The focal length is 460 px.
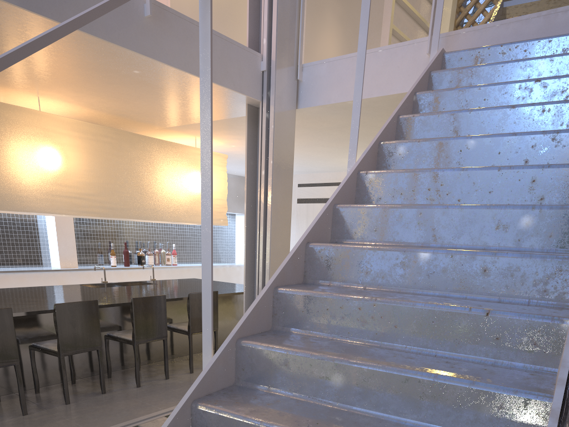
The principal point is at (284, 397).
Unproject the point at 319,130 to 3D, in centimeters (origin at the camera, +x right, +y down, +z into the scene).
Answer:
(19, -140, 240)

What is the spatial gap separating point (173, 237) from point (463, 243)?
357cm

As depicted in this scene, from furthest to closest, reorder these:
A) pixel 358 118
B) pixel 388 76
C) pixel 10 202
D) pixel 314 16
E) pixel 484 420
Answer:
1. pixel 314 16
2. pixel 10 202
3. pixel 388 76
4. pixel 358 118
5. pixel 484 420

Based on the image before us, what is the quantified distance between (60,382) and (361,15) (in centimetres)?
183

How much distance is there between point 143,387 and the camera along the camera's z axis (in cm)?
214

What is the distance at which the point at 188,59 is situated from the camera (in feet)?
5.26

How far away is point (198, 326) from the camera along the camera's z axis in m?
2.34

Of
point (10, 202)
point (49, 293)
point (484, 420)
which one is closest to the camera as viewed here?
point (484, 420)

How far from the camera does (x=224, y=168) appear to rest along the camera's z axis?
287cm

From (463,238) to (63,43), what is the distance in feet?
4.53

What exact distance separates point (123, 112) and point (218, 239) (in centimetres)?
228

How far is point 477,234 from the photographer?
3.04 ft

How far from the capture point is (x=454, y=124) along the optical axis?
48.0 inches

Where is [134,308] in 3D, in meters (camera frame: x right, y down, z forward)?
(-0.66, -0.39, 2.02)

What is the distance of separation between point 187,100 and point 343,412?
72.7 inches

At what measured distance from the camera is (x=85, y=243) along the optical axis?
345 centimetres

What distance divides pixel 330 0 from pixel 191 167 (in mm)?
1669

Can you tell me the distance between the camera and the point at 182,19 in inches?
61.1

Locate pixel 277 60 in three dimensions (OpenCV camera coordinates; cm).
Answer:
(-3, -136, 184)

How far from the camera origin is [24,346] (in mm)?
1982

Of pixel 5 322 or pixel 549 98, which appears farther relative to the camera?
pixel 5 322

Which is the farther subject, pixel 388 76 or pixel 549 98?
pixel 388 76

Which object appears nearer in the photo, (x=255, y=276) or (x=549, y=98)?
(x=549, y=98)
